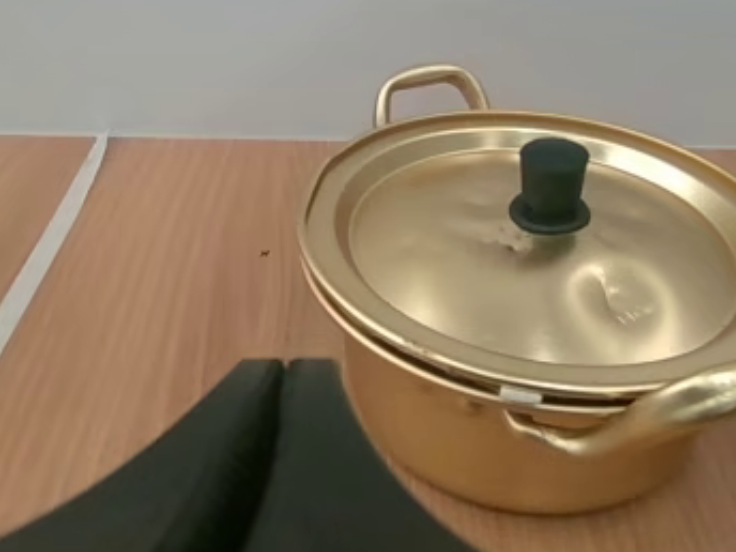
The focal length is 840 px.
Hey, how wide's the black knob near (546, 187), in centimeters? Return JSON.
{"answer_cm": 2.0}

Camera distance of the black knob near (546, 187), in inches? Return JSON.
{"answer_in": 10.7}

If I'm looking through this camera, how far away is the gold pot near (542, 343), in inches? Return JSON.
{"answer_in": 9.4}

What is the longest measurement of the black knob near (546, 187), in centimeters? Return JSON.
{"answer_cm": 3.2}

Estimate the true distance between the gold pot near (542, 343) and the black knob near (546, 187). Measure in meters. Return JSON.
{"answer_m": 0.056}

